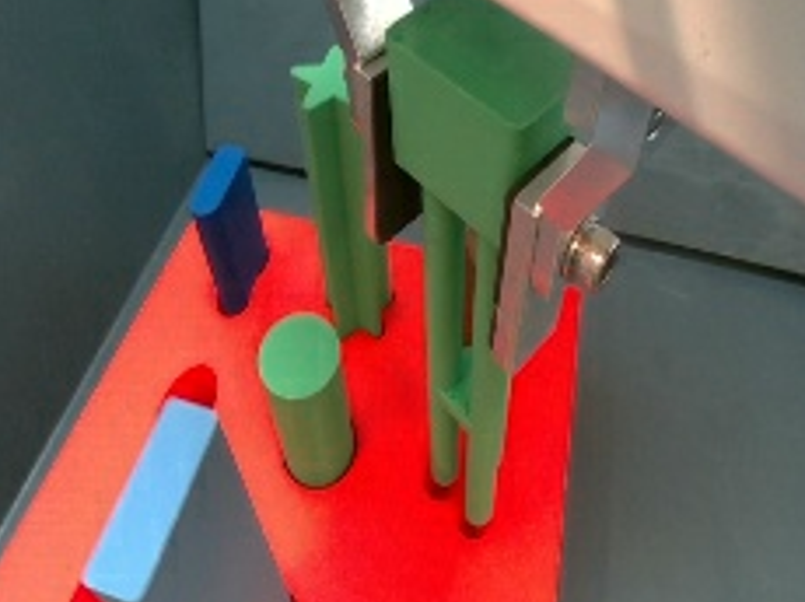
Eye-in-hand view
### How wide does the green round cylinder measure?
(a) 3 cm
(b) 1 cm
(a)

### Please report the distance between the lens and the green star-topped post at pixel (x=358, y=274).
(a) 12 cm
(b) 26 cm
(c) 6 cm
(b)

